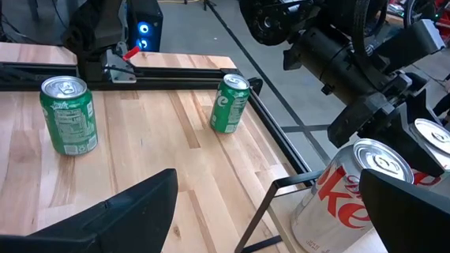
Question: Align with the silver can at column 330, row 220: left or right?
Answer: right

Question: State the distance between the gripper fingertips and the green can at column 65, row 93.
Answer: about 37.5 cm

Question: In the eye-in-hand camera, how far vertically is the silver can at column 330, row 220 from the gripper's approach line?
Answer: 9.2 cm down

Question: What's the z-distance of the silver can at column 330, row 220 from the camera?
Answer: about 22.5 cm

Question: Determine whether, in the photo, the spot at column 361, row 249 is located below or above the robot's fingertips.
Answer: below

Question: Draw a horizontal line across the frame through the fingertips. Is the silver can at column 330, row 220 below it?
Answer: yes

